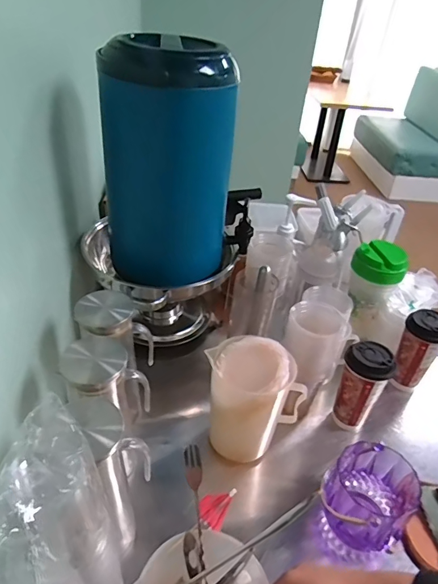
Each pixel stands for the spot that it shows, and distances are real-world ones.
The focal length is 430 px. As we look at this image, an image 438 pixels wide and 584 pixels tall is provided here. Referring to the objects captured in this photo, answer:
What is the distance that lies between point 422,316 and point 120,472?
0.65m

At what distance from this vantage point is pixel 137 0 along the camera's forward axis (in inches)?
71.63

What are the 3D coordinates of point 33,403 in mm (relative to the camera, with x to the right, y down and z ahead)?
(-283, 170, 656)

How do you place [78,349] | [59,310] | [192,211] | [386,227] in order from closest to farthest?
[78,349], [59,310], [192,211], [386,227]

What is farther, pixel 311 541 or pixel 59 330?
pixel 59 330

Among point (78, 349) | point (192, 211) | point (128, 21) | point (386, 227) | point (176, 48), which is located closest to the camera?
point (78, 349)

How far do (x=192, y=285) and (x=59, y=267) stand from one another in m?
0.26

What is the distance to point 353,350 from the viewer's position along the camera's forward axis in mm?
771

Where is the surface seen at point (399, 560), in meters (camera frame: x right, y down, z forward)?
(0.277, 0.414, 0.663)

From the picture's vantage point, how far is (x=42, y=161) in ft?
2.21

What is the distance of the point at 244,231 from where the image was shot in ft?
3.00

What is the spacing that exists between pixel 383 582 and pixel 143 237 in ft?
2.22

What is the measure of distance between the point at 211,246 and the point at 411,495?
574 mm

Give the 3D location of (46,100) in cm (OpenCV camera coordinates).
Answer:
(-26.9, -30.0, 67.2)

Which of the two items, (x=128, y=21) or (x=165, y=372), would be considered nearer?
(x=165, y=372)

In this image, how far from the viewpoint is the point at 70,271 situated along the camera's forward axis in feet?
2.79

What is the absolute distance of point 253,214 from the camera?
1.38m

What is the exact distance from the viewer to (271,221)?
136.3cm

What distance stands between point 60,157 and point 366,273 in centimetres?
67.2

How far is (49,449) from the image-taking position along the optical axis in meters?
0.34

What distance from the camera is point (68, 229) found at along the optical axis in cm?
82.9

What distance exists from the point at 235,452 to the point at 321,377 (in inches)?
8.25

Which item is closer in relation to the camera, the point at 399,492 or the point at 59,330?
the point at 399,492
